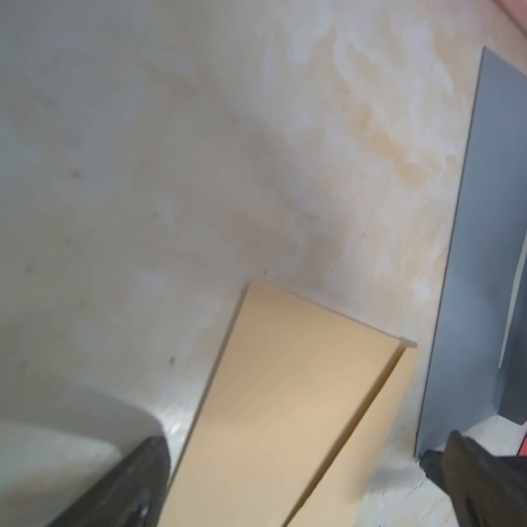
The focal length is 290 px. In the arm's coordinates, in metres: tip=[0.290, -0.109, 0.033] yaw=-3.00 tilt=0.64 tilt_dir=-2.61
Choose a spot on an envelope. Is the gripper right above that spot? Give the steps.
Envelope: pixel (311, 377)
Spot straight below the gripper: (265, 405)
Error right in the picture: about 0.022 m
Error up in the picture: about 0.004 m
Picture right, in the arm's axes = (cos(yaw), sin(yaw)) = (cos(-3.00), sin(-3.00)) = (-0.990, -0.141)
Picture up, in the arm's axes = (-sin(yaw), cos(yaw)) = (0.141, -0.990)
Move = error right * picture right + error up * picture up = 0.022 * (-0.990, -0.141) + 0.004 * (0.141, -0.990) = (-0.021, -0.007) m
Goal = tip + move = (0.290, -0.109) + (-0.021, -0.007) = (0.269, -0.116) m
Distance to move = sqrt((-0.021)^2 + (-0.007)^2) = 0.022 m
Lined up (within 0.02 m)? 0.022 >= 0.02, so no
